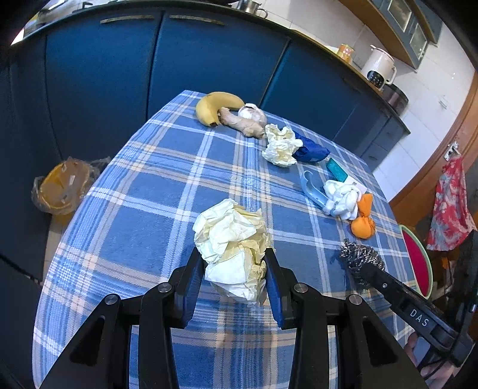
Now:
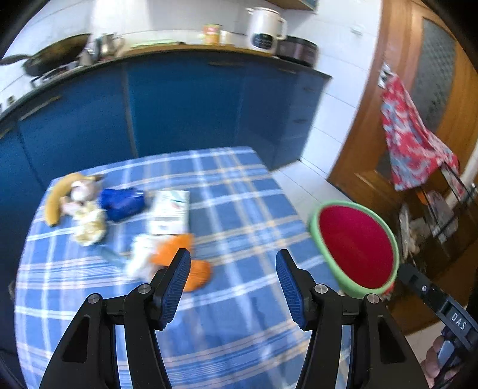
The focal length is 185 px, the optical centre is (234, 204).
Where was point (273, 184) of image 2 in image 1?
[383, 195]
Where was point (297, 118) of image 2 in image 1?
[371, 154]
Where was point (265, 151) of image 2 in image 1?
hidden
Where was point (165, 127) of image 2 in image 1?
[290, 109]
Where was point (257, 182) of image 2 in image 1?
[375, 188]
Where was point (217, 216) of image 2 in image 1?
hidden
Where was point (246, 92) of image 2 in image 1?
[353, 115]
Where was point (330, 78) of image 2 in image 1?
[408, 133]
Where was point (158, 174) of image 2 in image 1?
hidden
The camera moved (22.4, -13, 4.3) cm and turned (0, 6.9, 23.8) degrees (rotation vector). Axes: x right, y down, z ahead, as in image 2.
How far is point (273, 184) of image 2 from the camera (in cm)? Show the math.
Same point in image 1: (383, 195)
Lens distortion: too large to triangulate
Estimated depth ≈ 36.9 cm
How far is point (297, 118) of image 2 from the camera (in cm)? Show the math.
Same point in image 1: (371, 154)
Lens distortion: too large to triangulate
Estimated depth ≈ 107.3 cm
